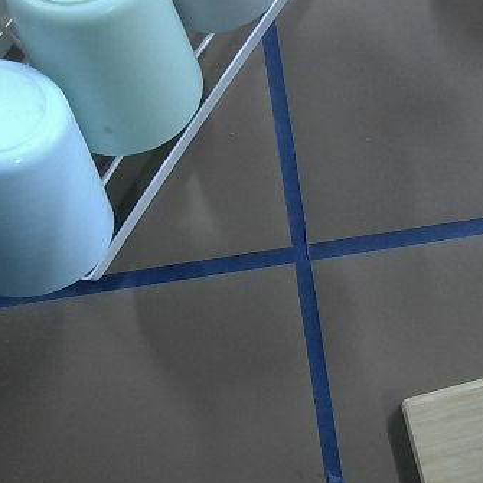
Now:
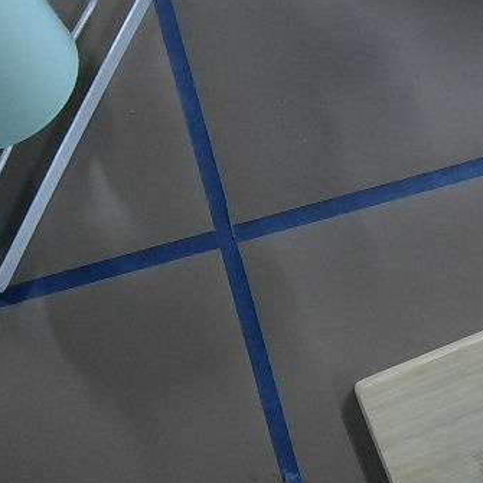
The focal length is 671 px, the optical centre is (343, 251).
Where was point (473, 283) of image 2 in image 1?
out of view
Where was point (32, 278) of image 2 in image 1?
[125, 271]
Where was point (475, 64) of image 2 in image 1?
out of view
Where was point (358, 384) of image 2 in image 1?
[405, 401]
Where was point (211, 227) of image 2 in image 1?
[289, 243]
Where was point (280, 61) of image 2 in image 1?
[367, 103]
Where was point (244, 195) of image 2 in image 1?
[322, 218]
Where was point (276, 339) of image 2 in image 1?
[335, 351]
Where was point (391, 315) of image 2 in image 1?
[442, 342]
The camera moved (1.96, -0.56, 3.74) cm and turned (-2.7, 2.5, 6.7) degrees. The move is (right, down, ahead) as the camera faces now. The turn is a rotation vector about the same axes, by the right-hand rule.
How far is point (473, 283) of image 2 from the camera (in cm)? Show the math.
Same point in image 1: out of view, so can't triangulate
Depth ~ 36.1 cm
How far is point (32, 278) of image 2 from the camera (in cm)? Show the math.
Same point in image 1: (125, 271)
Lens distortion: small
With the camera's turn undone = (125, 271) rotated by (2.7, -2.5, -6.7) degrees = (95, 267)
Parallax in x = 95 - 32 = 63 px
Pixels from centre = 95 - 343 = -248 px
Depth = (focal length * move right - pixels from centre * move ahead) / parallax = (671 * 1.96 - (-248) * 3.74) / 63 = (1315.16 - (-927.52)) / 63 = 2242.68 / 63 = 35.6 cm
